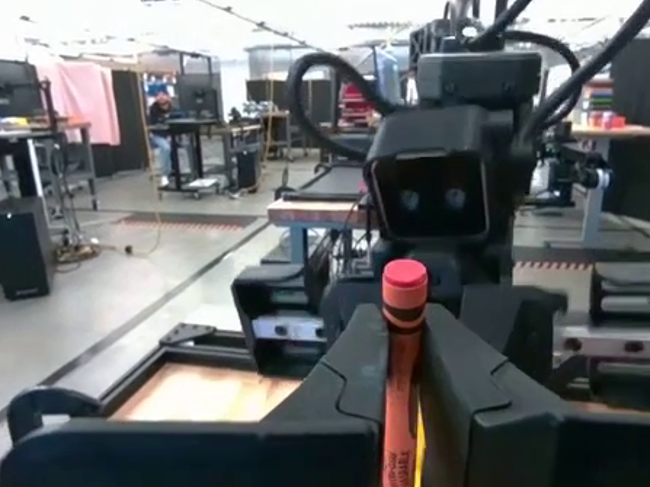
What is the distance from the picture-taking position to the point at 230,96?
548.9cm

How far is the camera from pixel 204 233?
4826mm

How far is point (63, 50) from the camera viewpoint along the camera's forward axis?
5.039m

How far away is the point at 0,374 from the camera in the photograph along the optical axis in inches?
93.64

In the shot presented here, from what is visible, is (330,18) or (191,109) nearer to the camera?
(330,18)

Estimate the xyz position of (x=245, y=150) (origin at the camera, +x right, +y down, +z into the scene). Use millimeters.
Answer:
(-934, -1096, 5631)

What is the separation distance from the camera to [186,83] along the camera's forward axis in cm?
537.0

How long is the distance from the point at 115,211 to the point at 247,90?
2.021m

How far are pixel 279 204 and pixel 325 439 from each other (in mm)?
1730

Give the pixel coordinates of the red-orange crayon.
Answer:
(404, 365)

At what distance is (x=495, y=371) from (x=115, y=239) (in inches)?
195.17

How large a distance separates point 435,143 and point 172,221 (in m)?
5.315

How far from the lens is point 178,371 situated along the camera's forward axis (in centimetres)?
64.2

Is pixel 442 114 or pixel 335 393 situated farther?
pixel 442 114

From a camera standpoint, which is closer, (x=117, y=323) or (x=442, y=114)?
(x=442, y=114)

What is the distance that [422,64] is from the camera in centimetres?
22.6

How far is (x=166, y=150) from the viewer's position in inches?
225.59

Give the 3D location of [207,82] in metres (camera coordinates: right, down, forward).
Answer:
(-1.313, -1.811, 5.376)
